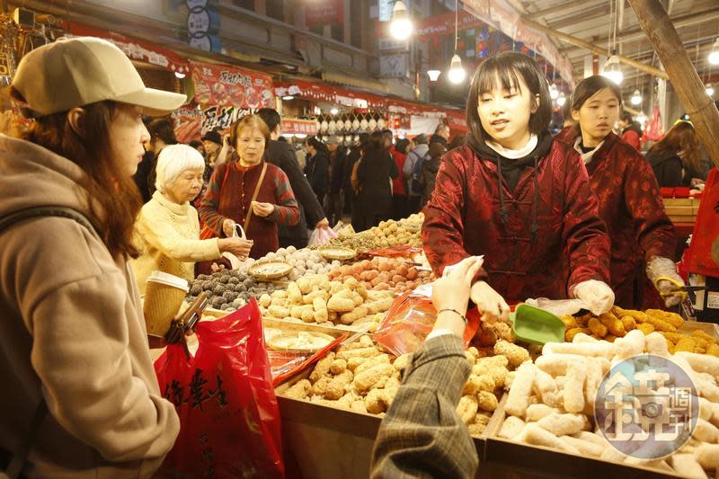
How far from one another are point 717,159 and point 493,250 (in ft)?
3.50

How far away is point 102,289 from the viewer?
107 cm

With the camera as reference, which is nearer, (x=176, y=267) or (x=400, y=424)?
(x=400, y=424)

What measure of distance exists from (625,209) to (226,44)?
1811 cm

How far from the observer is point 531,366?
1.75 metres

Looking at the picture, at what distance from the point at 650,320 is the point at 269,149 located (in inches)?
169

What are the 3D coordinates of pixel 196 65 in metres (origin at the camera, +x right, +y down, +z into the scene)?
(-2.90, -3.10, 8.62)

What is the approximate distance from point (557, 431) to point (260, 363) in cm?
98

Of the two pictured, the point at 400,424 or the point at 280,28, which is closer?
the point at 400,424

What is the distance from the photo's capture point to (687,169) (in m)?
6.89

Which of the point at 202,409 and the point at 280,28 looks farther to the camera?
the point at 280,28

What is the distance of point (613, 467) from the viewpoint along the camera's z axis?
1299 millimetres

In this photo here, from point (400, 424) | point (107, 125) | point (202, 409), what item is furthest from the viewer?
point (202, 409)

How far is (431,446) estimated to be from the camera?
95cm

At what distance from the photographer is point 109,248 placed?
1.24m

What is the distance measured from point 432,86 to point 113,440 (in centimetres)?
3879

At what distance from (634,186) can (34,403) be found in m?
3.17

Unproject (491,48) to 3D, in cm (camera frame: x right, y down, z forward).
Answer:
(537, -781, 1980)

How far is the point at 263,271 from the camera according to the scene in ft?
11.6

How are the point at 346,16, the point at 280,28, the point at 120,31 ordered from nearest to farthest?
the point at 120,31, the point at 280,28, the point at 346,16

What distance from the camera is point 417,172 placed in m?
11.0

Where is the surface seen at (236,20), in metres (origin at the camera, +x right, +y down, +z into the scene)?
(-4.85, -8.66, 19.17)

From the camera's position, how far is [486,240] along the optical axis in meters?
2.36
